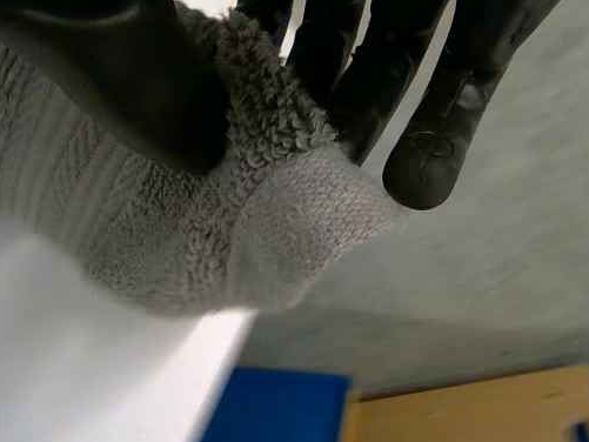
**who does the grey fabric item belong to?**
Can't tell who owns it from the photo.

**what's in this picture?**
Black robot fingers are gripping a piece of grey knitted, terry-like fabric above a blurry grey surface, with white, blue and tan shapes near the bottom.

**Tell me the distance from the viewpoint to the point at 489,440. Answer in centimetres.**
81.9 cm.

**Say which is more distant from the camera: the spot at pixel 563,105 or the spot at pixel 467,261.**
The spot at pixel 467,261.

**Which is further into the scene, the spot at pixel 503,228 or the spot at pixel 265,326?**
The spot at pixel 265,326.

